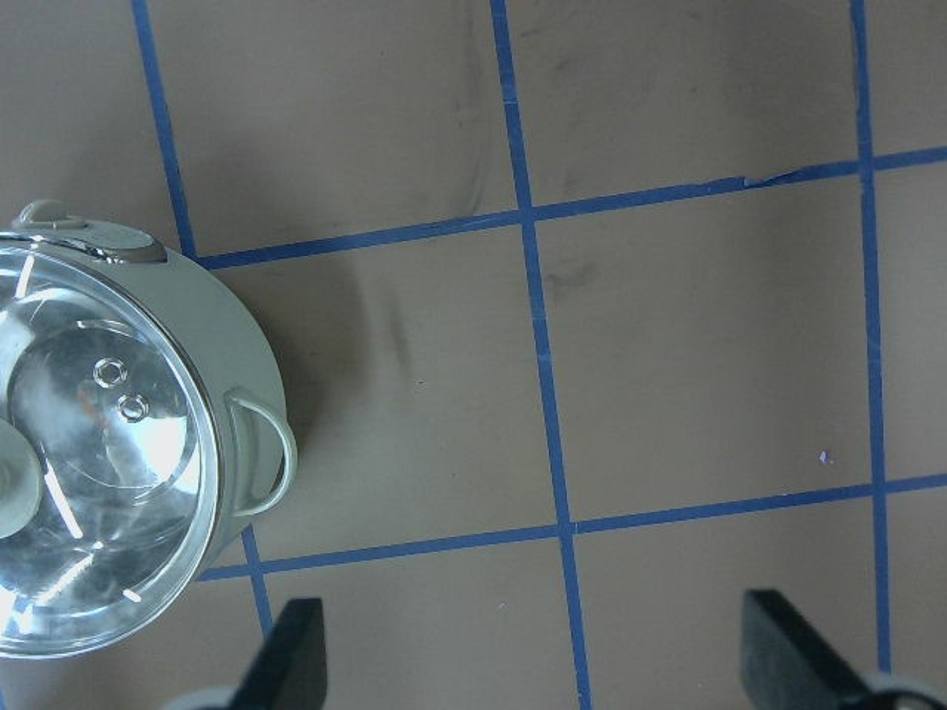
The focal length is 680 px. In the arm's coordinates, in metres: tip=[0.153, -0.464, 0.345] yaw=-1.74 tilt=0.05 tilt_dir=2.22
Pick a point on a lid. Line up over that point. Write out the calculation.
Lid: pixel (107, 428)
Where the gripper would land: (510, 373)
Gap right in the image ≈ -0.256 m
Gap up in the image ≈ -0.017 m
Image right, in the arm's axes = (cos(yaw), sin(yaw)) = (cos(-1.74), sin(-1.74)) = (-0.168, -0.986)
Image up, in the arm's axes = (-sin(yaw), cos(yaw)) = (0.986, -0.168)
Move = gap right × image right + gap up × image up = -0.256 × (-0.168, -0.986) + (-0.017) × (0.986, -0.168) = (0.026, 0.255) m
New position = tip + move = (0.153, -0.464) + (0.026, 0.255) = (0.179, -0.209) m
Length of the move = √(0.026² + 0.255²) = 0.256 m
Lined up to begin with (within 0.02 m)? 0.256 ≥ 0.02, so no
